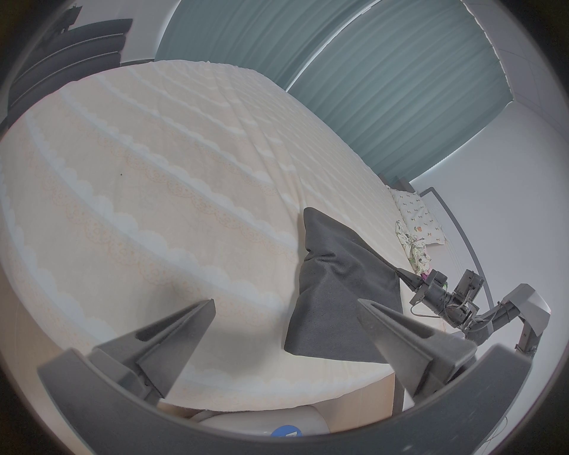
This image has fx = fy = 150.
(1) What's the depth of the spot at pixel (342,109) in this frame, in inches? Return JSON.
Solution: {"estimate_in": 46.7}
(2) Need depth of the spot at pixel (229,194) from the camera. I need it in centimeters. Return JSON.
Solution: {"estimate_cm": 16.7}
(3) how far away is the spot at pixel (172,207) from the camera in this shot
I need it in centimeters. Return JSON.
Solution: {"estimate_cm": 11.9}
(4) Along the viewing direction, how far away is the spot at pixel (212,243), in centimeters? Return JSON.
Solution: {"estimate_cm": 12.9}
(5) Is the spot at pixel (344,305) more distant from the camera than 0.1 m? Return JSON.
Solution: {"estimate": true}
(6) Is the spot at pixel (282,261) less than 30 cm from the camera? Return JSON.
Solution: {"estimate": true}
